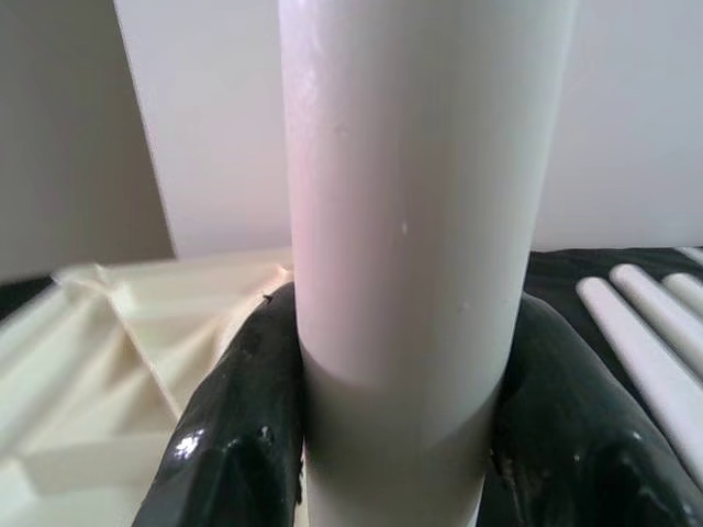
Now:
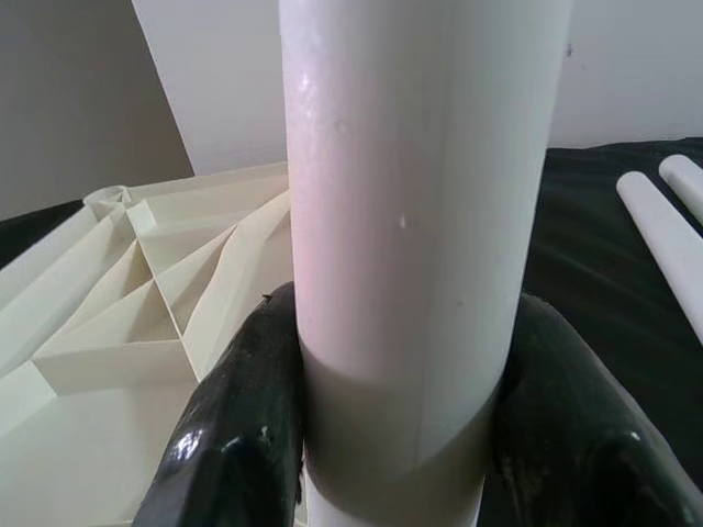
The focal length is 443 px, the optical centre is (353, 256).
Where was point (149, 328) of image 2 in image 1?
[143, 419]
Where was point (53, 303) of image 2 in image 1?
[33, 390]
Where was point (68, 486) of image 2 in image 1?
out of view
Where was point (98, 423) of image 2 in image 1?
[87, 526]
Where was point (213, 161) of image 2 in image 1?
[195, 246]
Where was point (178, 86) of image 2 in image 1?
[169, 174]
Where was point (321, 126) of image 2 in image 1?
on the gripper
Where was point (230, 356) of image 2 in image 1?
on the gripper
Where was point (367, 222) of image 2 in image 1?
moved
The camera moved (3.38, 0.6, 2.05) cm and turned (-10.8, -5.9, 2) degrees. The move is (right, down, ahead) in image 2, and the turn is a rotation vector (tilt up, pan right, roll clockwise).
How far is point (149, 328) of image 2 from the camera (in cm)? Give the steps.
Same point in image 1: (143, 419)
Lens distortion: small
With the camera's turn undone = (143, 419) rotated by (10.8, 5.9, -2) degrees = (209, 331)
Parallax in x = 209 - 149 = 60 px
Pixels from centre = 209 - 353 = -144 px
Depth = (focal length * move right - pixels from centre * move ahead) / parallax = (443 * 3.38 - (-144) * 2.05) / 60 = (1497.34 - (-295.2)) / 60 = 1792.54 / 60 = 29.9 cm
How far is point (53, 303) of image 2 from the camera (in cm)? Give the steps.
Same point in image 1: (33, 390)
Lens distortion: small
With the camera's turn undone = (33, 390) rotated by (10.8, 5.9, -2) degrees = (111, 306)
Parallax in x = 111 - 53 = 58 px
Pixels from centre = 111 - 353 = -242 px
Depth = (focal length * move right - pixels from centre * move ahead) / parallax = (443 * 3.38 - (-242) * 2.05) / 58 = (1497.34 - (-496.1)) / 58 = 1993.44 / 58 = 34.4 cm
